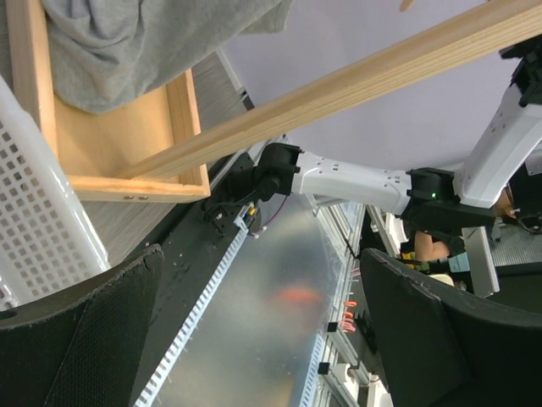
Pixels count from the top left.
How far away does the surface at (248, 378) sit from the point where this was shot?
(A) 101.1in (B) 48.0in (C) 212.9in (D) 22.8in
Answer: D
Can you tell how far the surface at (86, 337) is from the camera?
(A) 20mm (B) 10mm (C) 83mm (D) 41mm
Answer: C
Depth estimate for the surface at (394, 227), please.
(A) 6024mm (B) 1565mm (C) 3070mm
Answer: B
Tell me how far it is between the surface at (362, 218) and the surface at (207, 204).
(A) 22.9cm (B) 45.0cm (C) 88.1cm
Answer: C
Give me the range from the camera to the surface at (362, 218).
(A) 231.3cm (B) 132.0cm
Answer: B
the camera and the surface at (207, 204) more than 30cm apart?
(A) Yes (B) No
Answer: A
